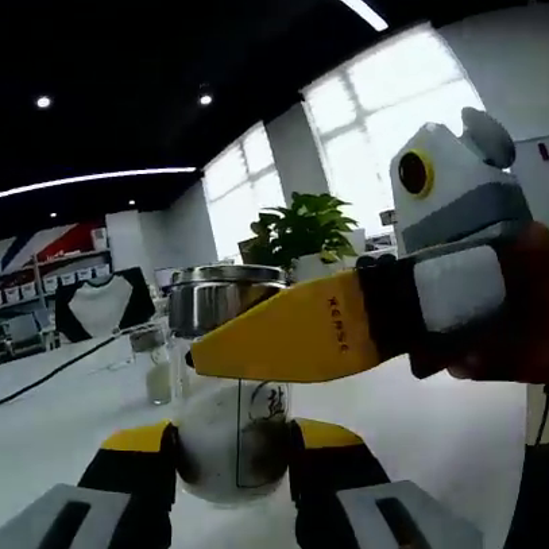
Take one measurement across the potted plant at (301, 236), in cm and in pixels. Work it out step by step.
True size: about 36.2 cm
Opposite edges: (254, 232), (348, 240)
Apparent size = sqrt((348 - 254)^2 + (240 - 232)^2) = 94 px
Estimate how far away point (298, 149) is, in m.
2.687
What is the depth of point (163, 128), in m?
3.173
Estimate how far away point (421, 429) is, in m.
0.151
